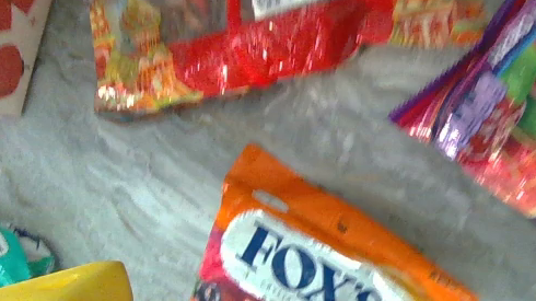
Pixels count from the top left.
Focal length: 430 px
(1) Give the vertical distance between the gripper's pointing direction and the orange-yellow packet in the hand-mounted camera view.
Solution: Shift 83mm down to line up.
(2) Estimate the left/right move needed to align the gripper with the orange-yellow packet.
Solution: 11mm to the left, more or less.
